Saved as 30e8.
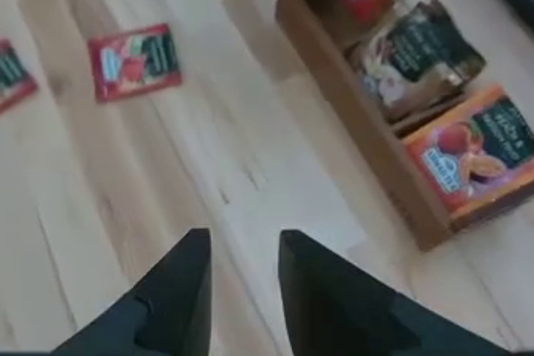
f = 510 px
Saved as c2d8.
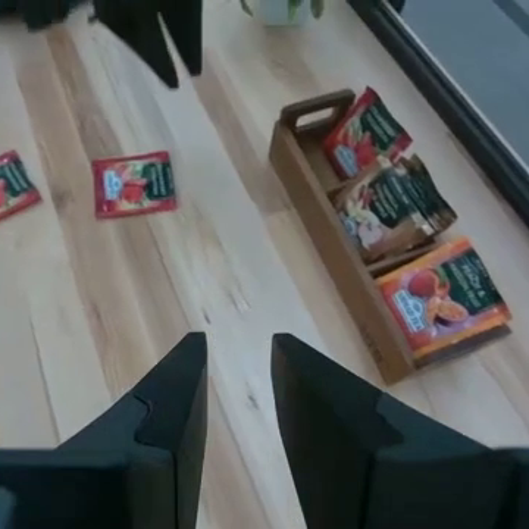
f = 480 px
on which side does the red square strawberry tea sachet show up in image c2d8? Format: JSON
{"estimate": "left"}

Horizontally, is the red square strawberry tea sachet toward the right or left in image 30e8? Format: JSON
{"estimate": "left"}

